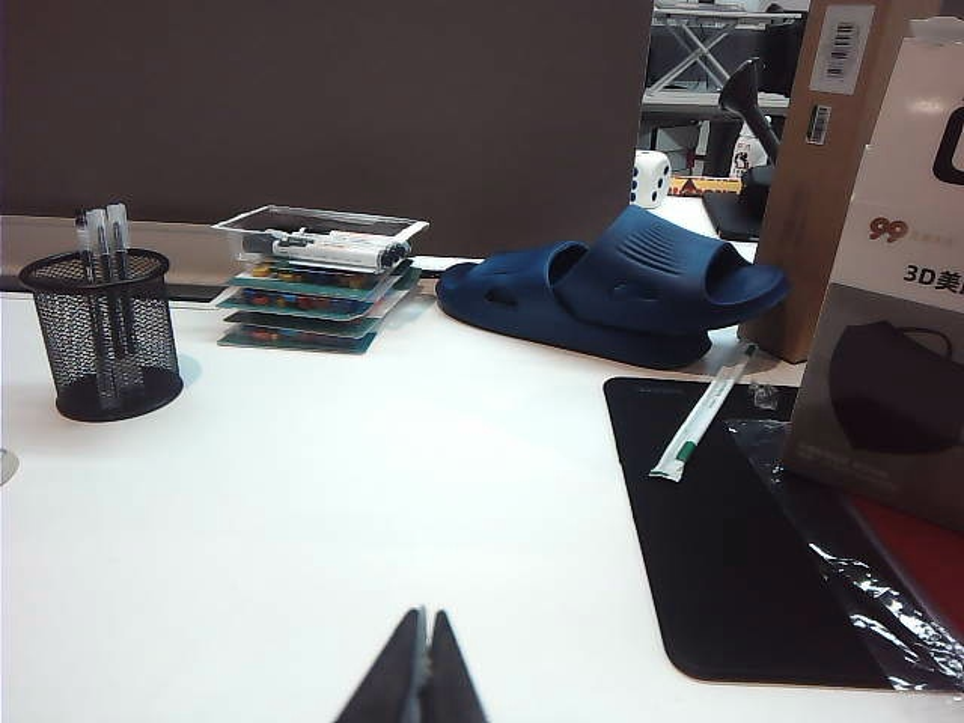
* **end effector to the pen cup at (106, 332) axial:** 13.1 in.
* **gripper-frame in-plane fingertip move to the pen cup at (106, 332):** 10.0 in to the left; 5.6 in down.
